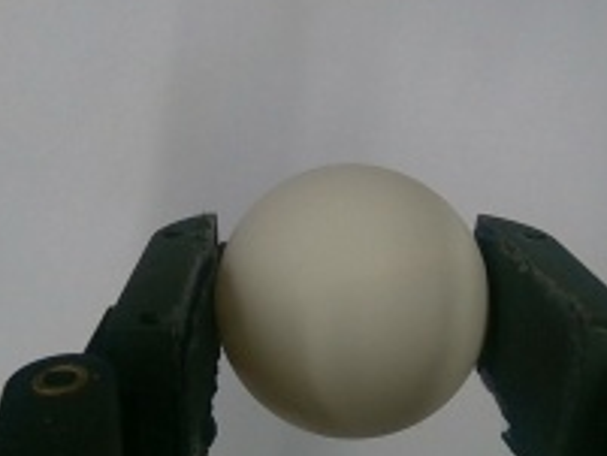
[request] I'm trying to figure out how much farther back the point at (593, 146) is than the point at (536, 327). Any idea, in centimetres? Just the number.
[reply] 21.3
[request] I'm trying to figure out how much farther back the point at (16, 16) is than the small cream ball @ (351, 303). Any idea, in centimetres? Just the number.
[reply] 31.3
[request] I'm trying to figure out how much farther back the point at (300, 1) is than the point at (385, 406). Any idea, in centimetres? Just the number.
[reply] 25.9
